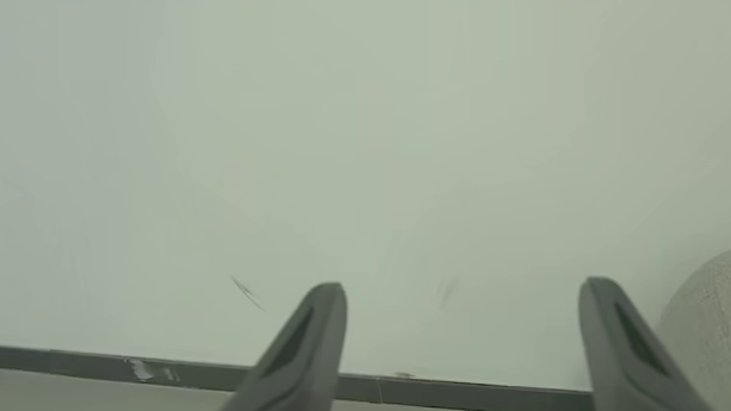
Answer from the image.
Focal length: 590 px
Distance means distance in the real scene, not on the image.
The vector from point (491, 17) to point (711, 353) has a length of 32 centimetres.
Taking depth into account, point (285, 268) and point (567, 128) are 36 centimetres apart.
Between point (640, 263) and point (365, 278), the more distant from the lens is point (365, 278).
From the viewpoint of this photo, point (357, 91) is 57 centimetres away.
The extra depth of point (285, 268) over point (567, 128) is 18 centimetres.
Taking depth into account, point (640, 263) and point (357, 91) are 33 centimetres apart.
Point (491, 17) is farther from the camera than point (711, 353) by 16 centimetres.
